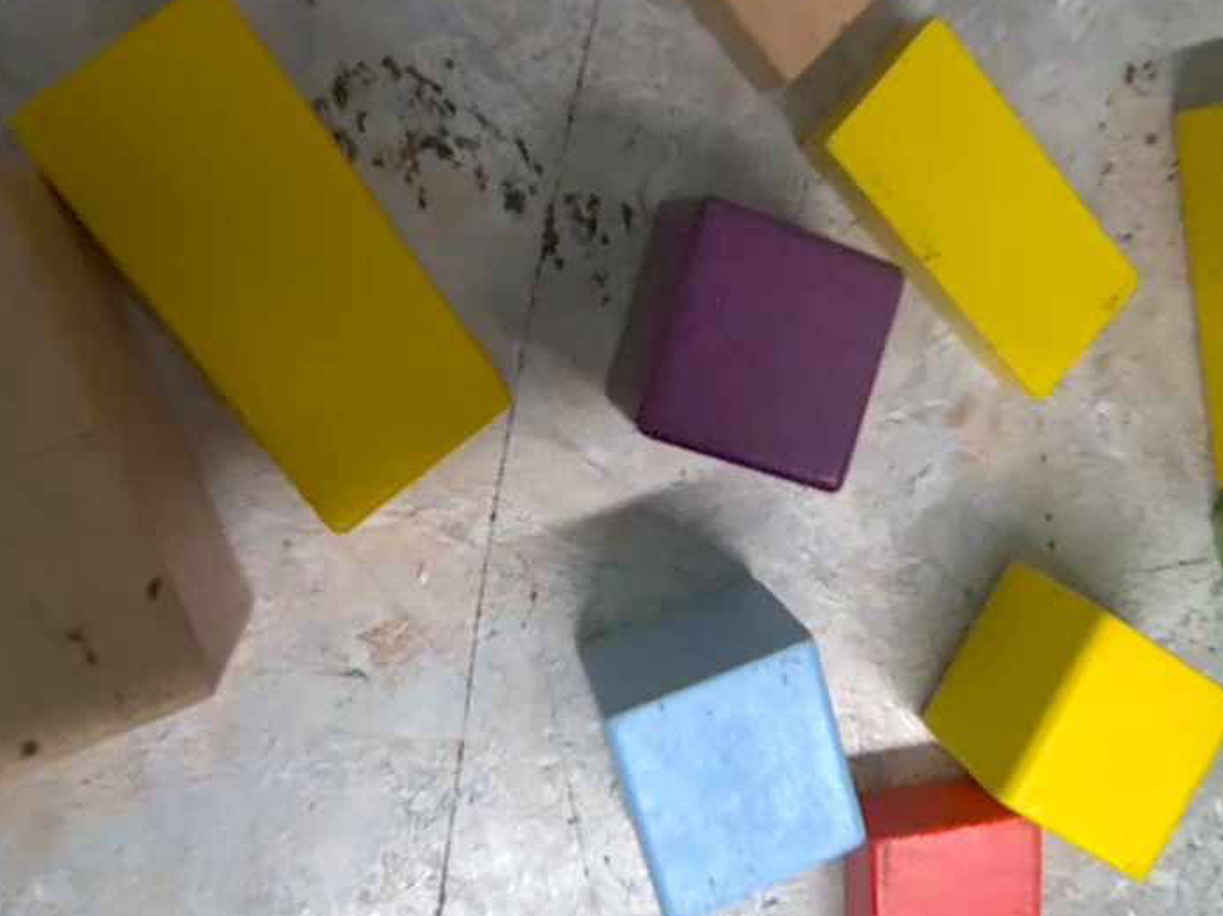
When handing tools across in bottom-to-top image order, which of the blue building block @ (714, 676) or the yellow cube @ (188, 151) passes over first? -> the blue building block
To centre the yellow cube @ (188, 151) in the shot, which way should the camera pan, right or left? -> left
